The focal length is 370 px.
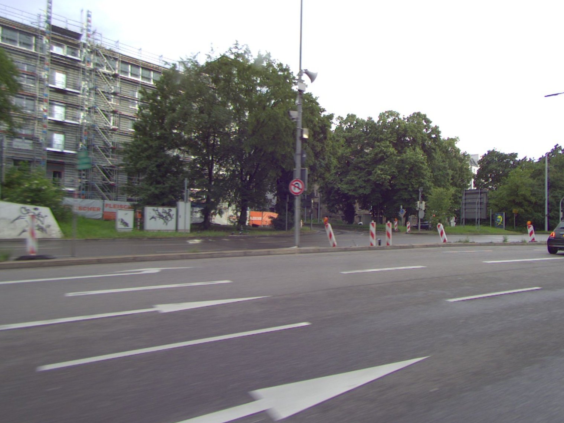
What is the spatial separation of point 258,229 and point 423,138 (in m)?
35.0

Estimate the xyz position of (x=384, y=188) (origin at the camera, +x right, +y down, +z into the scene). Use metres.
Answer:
(15.64, -3.36, 55.29)

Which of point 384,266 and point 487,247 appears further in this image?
point 487,247

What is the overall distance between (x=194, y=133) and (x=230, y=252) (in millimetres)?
20284

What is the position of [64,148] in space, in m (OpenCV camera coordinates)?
(-22.90, -6.33, 38.81)

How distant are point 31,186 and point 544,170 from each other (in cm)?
7580

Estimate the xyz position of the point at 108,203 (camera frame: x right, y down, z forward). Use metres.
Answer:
(-16.78, -0.75, 35.71)

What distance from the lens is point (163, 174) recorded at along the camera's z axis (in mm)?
28426

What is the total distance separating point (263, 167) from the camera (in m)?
36.9

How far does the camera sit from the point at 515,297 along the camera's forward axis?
6.46 m

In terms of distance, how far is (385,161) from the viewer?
162 ft

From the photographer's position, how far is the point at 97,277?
752cm

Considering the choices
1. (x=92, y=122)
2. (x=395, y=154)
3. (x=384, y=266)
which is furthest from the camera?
(x=395, y=154)

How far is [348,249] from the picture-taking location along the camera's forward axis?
1359 centimetres

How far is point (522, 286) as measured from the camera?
7.41m

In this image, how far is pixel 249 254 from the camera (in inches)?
455

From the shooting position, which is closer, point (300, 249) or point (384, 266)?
point (384, 266)

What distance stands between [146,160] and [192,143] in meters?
4.94

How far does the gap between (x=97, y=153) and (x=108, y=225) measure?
2005 centimetres

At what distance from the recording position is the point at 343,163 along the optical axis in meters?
54.6

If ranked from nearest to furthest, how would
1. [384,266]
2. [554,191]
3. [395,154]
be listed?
[384,266]
[395,154]
[554,191]

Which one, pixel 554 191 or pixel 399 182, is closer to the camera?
pixel 399 182

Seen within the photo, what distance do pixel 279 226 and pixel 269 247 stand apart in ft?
68.8
